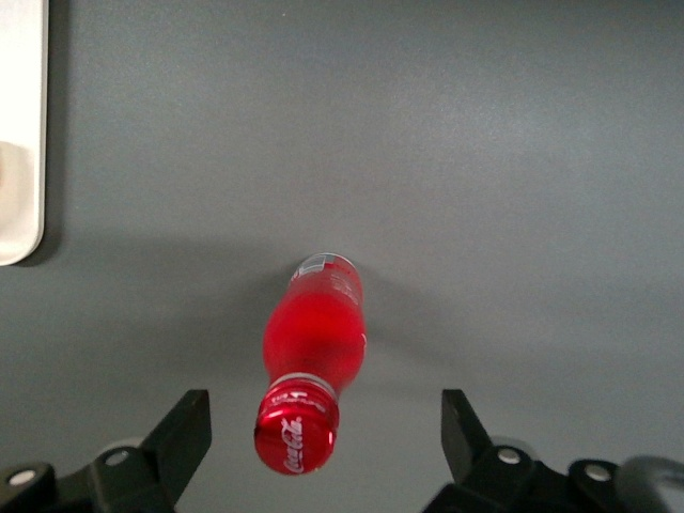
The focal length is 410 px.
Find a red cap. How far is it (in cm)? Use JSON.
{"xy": [295, 432], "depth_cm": 12.2}
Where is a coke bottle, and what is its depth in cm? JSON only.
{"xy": [314, 337], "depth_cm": 16.9}
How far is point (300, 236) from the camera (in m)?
0.299
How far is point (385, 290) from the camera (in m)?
0.309
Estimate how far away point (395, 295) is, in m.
0.310
